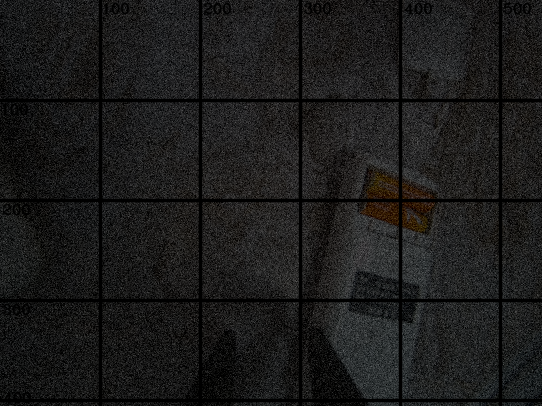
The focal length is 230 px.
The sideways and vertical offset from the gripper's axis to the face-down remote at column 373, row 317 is 46 millimeters to the right and 3 millimeters up.
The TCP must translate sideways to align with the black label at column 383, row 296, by 52 millimeters to the right.
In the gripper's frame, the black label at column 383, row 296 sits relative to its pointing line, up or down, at 10 millimeters up.
